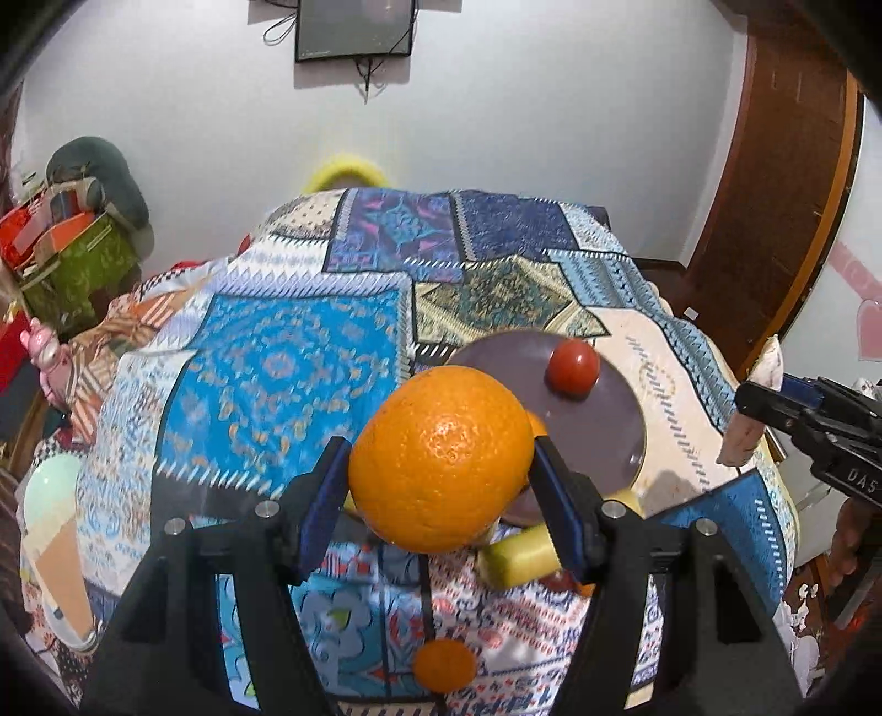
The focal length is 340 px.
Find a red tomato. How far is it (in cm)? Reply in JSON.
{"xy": [572, 365], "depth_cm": 27.8}
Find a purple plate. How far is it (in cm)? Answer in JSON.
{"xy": [606, 418], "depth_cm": 28.0}
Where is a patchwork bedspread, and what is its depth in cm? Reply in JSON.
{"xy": [287, 352], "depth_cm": 30.3}
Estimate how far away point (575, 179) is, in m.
1.330
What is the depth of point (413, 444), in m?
0.085
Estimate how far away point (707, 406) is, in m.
0.311
